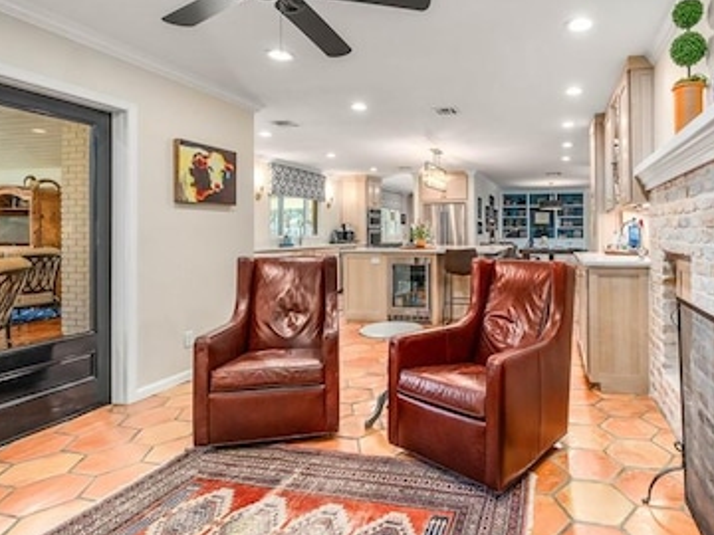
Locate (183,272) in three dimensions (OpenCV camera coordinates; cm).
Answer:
(-123, 0, 392)

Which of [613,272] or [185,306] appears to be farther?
[185,306]

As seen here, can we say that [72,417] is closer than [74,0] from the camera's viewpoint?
No

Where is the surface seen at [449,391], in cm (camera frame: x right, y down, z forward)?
(45, 55, 208)

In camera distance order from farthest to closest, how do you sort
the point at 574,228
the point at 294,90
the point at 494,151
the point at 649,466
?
the point at 574,228 > the point at 494,151 > the point at 294,90 > the point at 649,466

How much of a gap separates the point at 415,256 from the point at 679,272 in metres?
3.53

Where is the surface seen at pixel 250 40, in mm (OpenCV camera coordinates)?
(-625, -1467, 3012)

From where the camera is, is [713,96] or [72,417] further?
[72,417]

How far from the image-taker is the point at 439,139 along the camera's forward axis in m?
5.80

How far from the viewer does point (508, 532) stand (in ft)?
5.69

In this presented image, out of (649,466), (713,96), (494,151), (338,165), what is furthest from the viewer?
(338,165)

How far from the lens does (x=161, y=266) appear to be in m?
3.74

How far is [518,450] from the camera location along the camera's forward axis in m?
1.99

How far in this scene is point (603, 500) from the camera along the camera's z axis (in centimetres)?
185

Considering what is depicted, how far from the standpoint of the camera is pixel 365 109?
460 cm

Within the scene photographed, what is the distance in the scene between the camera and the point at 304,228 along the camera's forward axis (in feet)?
29.2

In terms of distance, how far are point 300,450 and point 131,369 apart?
1.58 m

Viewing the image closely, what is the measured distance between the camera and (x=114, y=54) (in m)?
3.32

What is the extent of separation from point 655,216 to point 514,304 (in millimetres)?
1141

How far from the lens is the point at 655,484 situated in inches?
74.0

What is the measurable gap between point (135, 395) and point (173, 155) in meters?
1.72

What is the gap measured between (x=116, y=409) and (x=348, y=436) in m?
1.68

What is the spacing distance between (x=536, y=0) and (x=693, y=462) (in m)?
2.31
